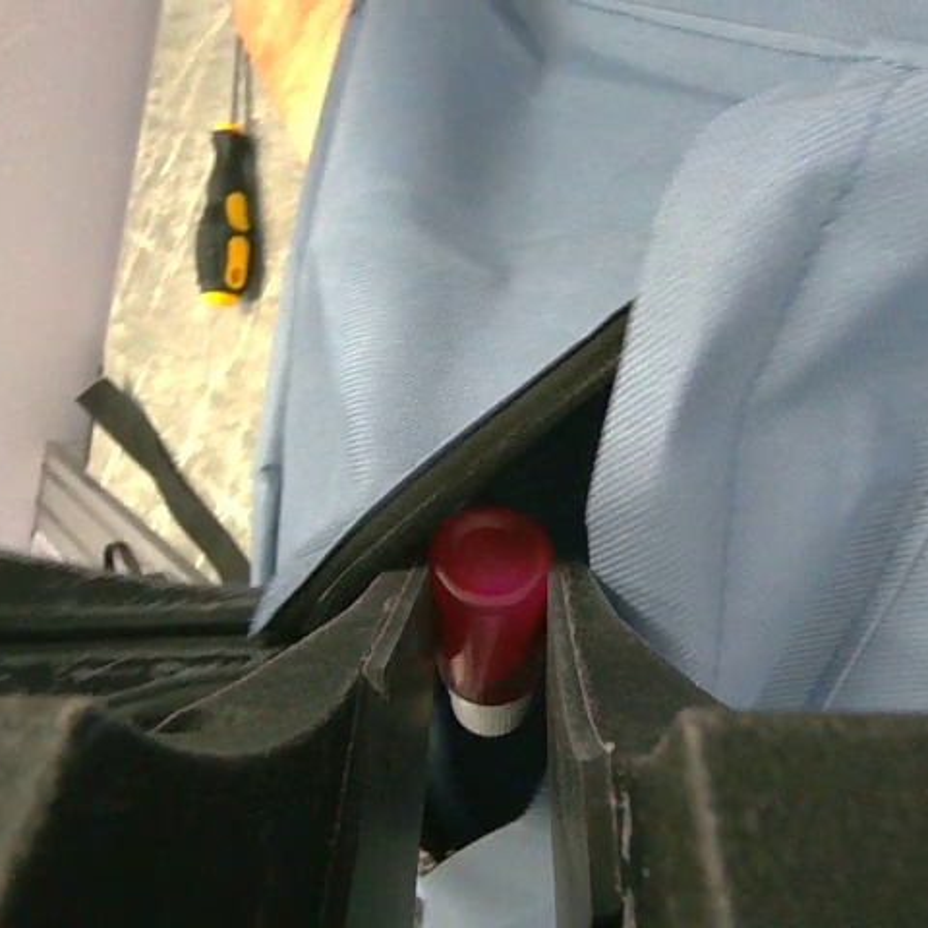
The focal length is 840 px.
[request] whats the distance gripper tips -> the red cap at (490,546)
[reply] 2.1 centimeters
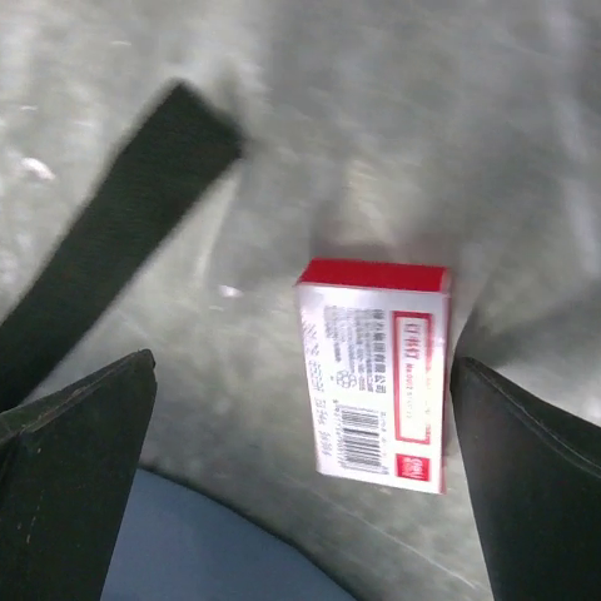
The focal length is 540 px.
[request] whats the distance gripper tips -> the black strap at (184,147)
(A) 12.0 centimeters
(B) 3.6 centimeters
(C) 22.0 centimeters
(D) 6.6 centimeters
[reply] (D) 6.6 centimeters
